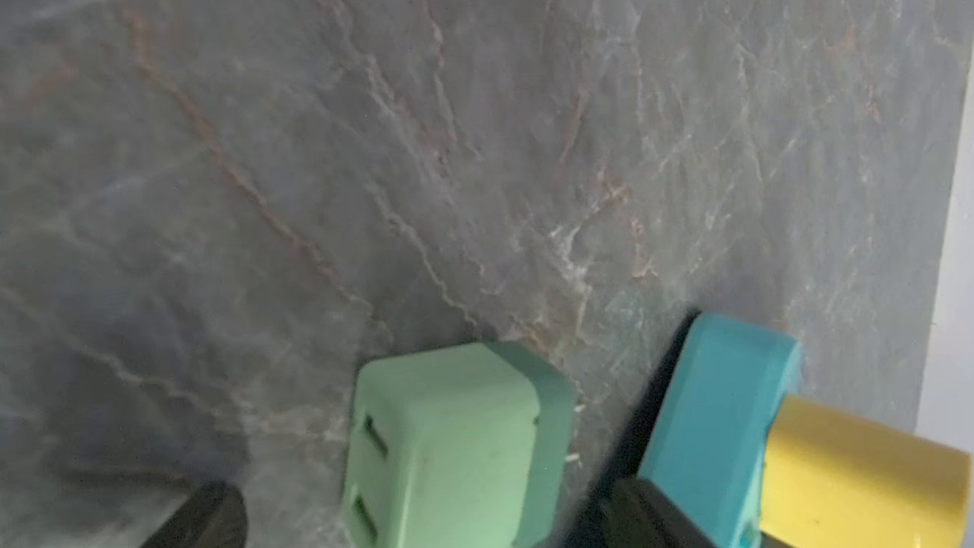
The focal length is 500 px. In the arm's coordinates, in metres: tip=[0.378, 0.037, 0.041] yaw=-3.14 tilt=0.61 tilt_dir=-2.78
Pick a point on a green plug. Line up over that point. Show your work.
Green plug: pixel (451, 469)
Going straight down, the gripper lands at: (415, 503)
Offset right in the image: about 0.008 m
Offset up in the image: about 0.004 m
Image right, in the arm's axes = (cos(yaw), sin(yaw)) = (cos(-3.14), sin(-3.14)) = (-1.000, -0.002)
Image up, in the arm's axes = (-sin(yaw), cos(yaw)) = (0.002, -1.000)
Move = offset right * image right + offset up * image up = 0.008 * (-1.000, -0.002) + 0.004 * (0.002, -1.000) = (-0.008, -0.004) m
Goal = tip + move = (0.378, 0.037) + (-0.008, -0.004) = (0.370, 0.033) m
Distance to move = sqrt((-0.008)^2 + (-0.004)^2) = 0.009 m
Lined up before the move (within 0.02 m)? 0.009 < 0.02, so yes
